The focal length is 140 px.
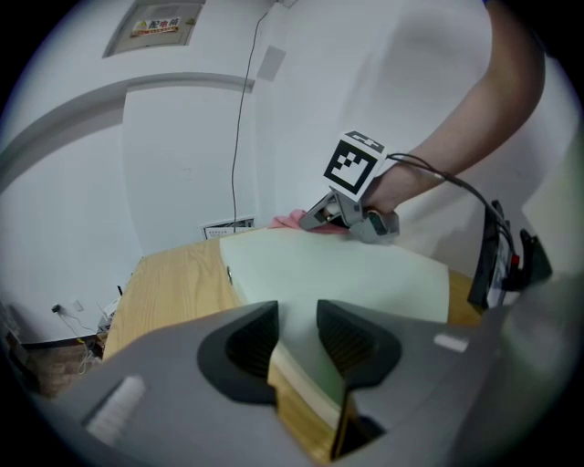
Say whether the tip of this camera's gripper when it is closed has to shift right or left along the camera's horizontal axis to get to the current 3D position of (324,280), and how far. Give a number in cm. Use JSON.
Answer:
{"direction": "right", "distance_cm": 2.2}

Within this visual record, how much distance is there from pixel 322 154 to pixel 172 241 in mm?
811

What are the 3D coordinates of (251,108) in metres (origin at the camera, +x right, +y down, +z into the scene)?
(-0.232, -0.673, 0.572)

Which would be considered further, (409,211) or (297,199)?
(297,199)

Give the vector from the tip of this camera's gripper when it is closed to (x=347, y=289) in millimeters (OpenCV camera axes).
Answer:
(43, 1, 13)

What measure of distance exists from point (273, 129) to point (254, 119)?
117mm

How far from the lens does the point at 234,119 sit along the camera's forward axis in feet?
1.848

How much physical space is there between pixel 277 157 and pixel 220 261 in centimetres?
61.2

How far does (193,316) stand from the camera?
0.489 feet

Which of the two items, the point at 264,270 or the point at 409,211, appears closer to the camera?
the point at 264,270

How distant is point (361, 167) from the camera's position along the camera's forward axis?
146 millimetres

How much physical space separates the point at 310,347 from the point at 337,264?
0.088 metres

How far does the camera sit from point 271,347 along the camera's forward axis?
0.084 meters

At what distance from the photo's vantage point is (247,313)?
0.251ft

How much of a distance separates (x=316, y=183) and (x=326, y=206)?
1.087ft

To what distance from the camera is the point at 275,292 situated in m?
0.123

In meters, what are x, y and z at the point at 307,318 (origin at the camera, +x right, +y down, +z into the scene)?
(0.011, 0.072, 0.104)

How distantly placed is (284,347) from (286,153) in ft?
2.296

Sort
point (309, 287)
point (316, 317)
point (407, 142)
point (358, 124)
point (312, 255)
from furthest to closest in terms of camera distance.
point (358, 124) → point (407, 142) → point (312, 255) → point (309, 287) → point (316, 317)

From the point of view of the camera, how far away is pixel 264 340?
7.6cm

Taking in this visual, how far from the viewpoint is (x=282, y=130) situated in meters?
0.589

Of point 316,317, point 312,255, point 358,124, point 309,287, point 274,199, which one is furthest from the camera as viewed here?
point 274,199

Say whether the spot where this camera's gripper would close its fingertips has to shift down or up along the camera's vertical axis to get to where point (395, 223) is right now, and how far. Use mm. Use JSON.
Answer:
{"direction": "up", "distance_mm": 69}

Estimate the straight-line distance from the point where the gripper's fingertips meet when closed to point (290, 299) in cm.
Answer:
1.5

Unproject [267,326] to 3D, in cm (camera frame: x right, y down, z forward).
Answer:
(-1.8, 6.4, 8.3)

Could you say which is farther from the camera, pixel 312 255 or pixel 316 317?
pixel 312 255

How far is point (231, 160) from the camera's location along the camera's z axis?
63.0 cm
